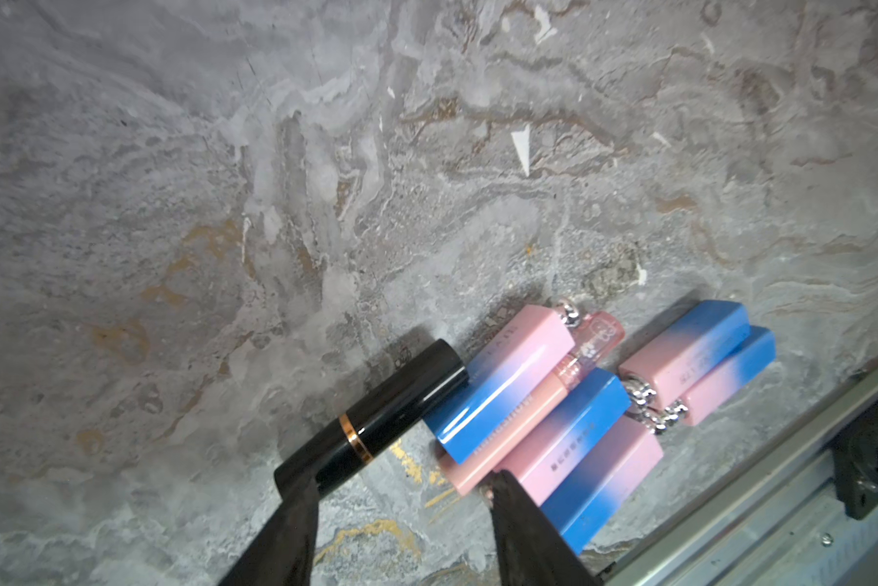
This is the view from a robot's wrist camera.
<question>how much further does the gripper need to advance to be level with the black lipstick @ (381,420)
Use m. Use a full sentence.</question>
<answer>In the pointing direction, the distance still to close between the jaws and the black lipstick @ (381,420) is 0.022 meters.</answer>
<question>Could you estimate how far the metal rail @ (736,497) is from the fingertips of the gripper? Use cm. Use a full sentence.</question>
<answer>From the fingertips, the distance to the metal rail @ (736,497) comes to 26.3 centimeters.</answer>
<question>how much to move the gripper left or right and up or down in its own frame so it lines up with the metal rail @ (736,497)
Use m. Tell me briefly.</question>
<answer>The gripper should go 0.221 meters right and 0.121 meters down.</answer>
